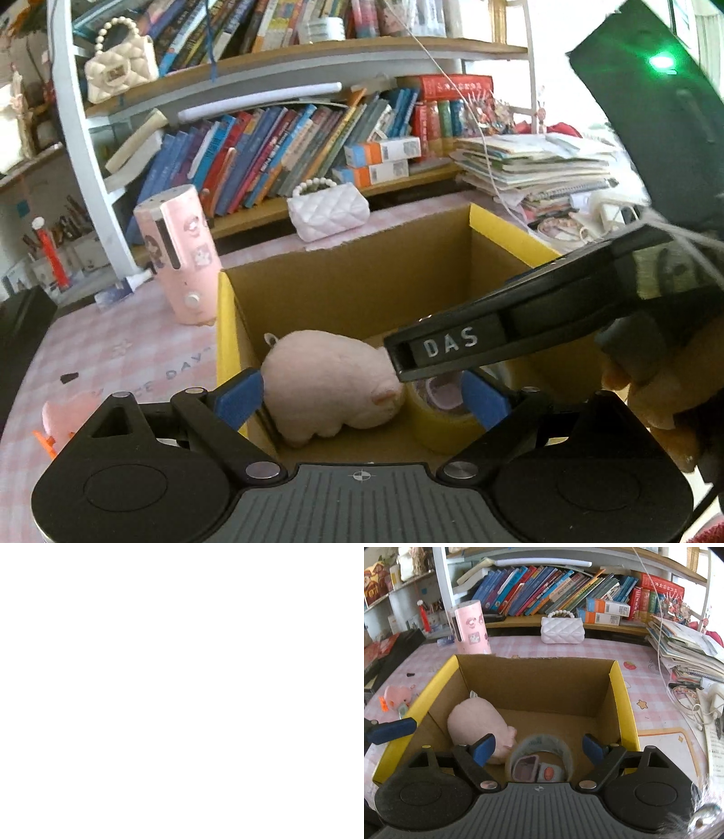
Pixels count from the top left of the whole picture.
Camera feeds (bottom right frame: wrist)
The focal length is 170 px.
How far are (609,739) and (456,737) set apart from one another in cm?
19.8

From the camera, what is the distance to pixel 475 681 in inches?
10.32

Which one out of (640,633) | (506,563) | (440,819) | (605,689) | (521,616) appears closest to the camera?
(440,819)

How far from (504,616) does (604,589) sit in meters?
0.37

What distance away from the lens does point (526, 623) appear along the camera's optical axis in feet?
1.73

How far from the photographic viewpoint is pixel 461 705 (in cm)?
22.1

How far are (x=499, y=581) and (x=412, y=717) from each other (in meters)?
0.55

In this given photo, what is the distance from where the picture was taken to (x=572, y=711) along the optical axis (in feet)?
0.90

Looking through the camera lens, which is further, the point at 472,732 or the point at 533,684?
the point at 533,684

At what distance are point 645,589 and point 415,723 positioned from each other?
2.402 ft

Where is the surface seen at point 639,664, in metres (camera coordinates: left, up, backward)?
(-0.276, 0.087, -0.392)

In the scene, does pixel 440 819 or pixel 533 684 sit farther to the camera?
pixel 533 684

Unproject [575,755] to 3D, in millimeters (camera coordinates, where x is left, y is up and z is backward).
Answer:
(-55, -88, -234)

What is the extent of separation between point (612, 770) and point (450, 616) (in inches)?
15.96

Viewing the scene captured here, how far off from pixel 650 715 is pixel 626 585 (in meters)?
0.46

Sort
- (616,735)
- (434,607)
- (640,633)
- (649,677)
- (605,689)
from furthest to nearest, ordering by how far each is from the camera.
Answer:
(434,607) → (640,633) → (649,677) → (605,689) → (616,735)

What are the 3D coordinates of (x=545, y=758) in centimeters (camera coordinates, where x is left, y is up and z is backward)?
(-1.0, -8.2, -21.0)

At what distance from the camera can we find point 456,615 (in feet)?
0.98

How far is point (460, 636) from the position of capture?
0.34 m

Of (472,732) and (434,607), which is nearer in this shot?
(472,732)

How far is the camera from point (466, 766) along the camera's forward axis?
0.07 metres

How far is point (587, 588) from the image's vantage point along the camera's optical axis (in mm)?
463

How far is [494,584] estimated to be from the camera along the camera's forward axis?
0.49 m
